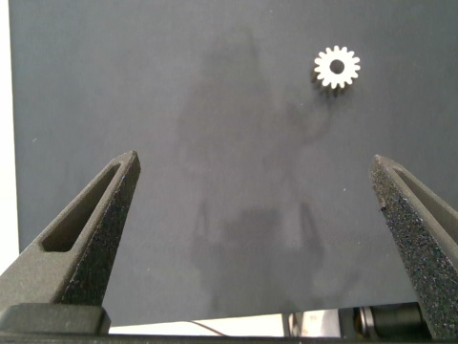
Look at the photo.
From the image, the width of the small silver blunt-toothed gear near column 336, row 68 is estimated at 41 millimeters.
